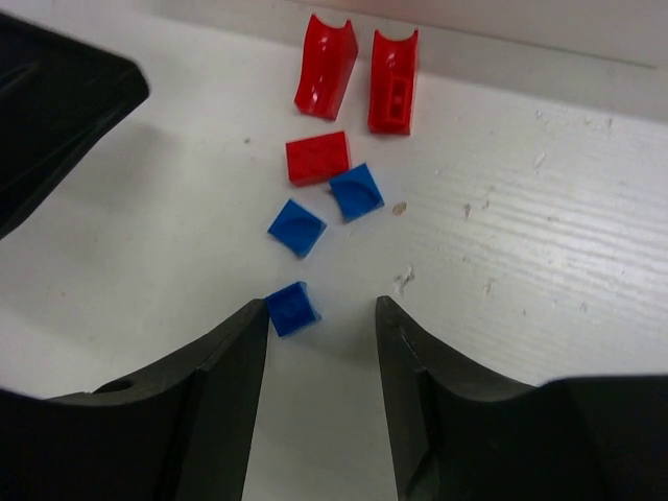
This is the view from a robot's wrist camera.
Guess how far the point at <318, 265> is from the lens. It's 0.160 m away.
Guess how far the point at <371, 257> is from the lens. It's 0.156 m away.
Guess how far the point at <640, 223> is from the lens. It's 0.138 m away.
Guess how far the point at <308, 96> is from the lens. It's 0.159 m away.
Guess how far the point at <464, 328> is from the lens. It's 0.146 m away.
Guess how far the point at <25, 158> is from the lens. It's 0.111 m away.
